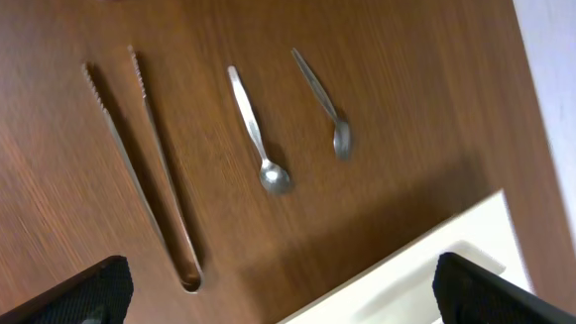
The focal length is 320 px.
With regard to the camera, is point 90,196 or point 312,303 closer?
point 90,196

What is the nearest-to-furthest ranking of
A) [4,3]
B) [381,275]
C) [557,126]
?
[4,3]
[381,275]
[557,126]

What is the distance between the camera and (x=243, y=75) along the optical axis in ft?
1.036

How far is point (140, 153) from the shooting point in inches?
11.38

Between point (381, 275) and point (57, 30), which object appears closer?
point (57, 30)

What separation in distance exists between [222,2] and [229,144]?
0.137 m

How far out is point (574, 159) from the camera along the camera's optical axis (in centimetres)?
43.8

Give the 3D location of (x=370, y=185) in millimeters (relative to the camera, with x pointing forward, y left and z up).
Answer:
(366, -93, -27)

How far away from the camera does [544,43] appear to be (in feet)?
1.345

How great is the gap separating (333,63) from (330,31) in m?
0.035

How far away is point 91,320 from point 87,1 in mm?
289

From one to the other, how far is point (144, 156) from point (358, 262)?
252 mm

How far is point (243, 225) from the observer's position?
1.055 ft

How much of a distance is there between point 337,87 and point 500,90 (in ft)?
0.787

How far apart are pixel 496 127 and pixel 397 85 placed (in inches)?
6.43

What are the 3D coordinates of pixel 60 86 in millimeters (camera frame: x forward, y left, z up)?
(267, 192, 64)

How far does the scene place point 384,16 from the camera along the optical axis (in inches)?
14.32

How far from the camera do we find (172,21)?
293 millimetres

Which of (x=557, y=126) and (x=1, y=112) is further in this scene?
(x=557, y=126)

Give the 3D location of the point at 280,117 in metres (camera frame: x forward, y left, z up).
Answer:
(0.329, 0.008, 0.046)

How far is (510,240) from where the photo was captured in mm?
372

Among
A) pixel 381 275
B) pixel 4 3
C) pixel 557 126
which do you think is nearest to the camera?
pixel 4 3

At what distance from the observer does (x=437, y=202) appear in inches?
15.65
